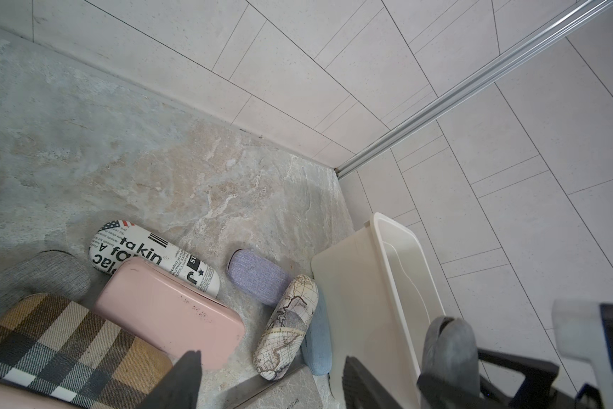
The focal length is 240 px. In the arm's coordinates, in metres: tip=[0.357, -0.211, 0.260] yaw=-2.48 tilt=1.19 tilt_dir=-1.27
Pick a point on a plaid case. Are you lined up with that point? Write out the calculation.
Plaid case: pixel (51, 347)
Spot straight below the gripper: (132, 377)
Offset right in the image ≈ -0.068 m
Offset up in the image ≈ 0.016 m
Image right, in the arm's axes = (cos(yaw), sin(yaw)) = (cos(-2.48), sin(-2.48)) = (-0.789, -0.614)
Image up, in the arm's axes = (-sin(yaw), cos(yaw)) = (0.614, -0.789)
Move = offset right × image right + offset up × image up = -0.068 × (-0.789, -0.614) + 0.016 × (0.614, -0.789) = (0.063, 0.029) m
Goal = tip + move = (0.357, -0.211) + (0.063, 0.029) = (0.420, -0.182) m
Length of the move = √(0.063² + 0.029²) = 0.069 m
Lined up (within 0.02 m)? 0.069 ≥ 0.02, so no
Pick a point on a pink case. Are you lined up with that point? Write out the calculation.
Pink case: pixel (148, 302)
Spot straight below the gripper: (132, 377)
Offset right in the image ≈ -0.005 m, ignoring height (the point only appears right of the landing spot because of the viewpoint)
Offset up in the image ≈ 0.064 m
Image right, in the arm's axes = (cos(yaw), sin(yaw)) = (cos(-2.48), sin(-2.48)) = (-0.789, -0.614)
Image up, in the arm's axes = (-sin(yaw), cos(yaw)) = (0.614, -0.789)
Move = offset right × image right + offset up × image up = -0.005 × (-0.789, -0.614) + 0.064 × (0.614, -0.789) = (0.043, -0.047) m
Goal = tip + move = (0.357, -0.211) + (0.043, -0.047) = (0.400, -0.258) m
Length of the move = √(0.043² + (-0.047)²) = 0.064 m
Lined up (within 0.02 m)? 0.064 ≥ 0.02, so no
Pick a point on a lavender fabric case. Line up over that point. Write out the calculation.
Lavender fabric case: pixel (254, 273)
Spot straight below the gripper: (132, 377)
Offset right in the image ≈ 0.140 m
Offset up in the image ≈ 0.134 m
Image right, in the arm's axes = (cos(yaw), sin(yaw)) = (cos(-2.48), sin(-2.48)) = (-0.789, -0.614)
Image up, in the arm's axes = (-sin(yaw), cos(yaw)) = (0.614, -0.789)
Move = offset right × image right + offset up × image up = 0.140 × (-0.789, -0.614) + 0.134 × (0.614, -0.789) = (-0.028, -0.192) m
Goal = tip + move = (0.357, -0.211) + (-0.028, -0.192) = (0.329, -0.403) m
Length of the move = √((-0.028)² + (-0.192)²) = 0.194 m
Lined up before moving (within 0.02 m)? 0.194 ≥ 0.02, so no
